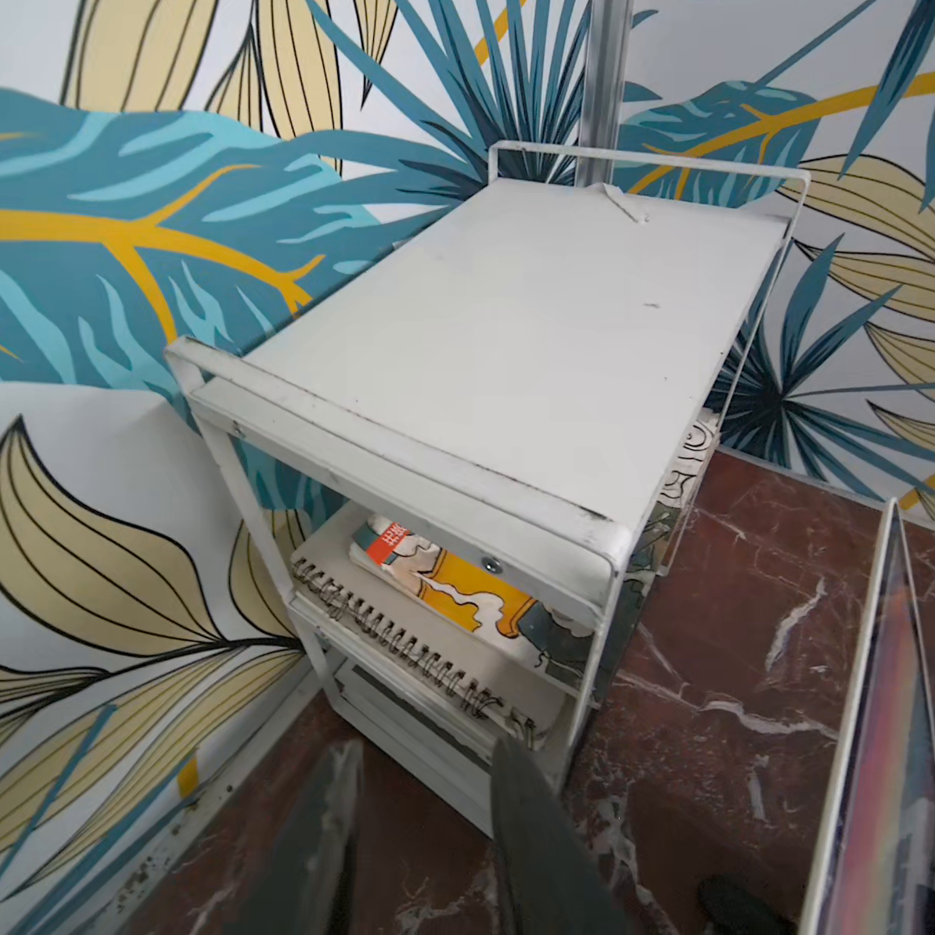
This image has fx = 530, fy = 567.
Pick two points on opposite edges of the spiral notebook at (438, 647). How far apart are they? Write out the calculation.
Real size ≈ 18.8 cm
Edge pixels: (315, 534), (542, 743)
Size in the image = √((542 - 315)² + (743 - 534)²) = 309 px
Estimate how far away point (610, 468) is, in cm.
19.1
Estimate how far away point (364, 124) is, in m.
0.374
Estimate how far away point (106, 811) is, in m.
0.391
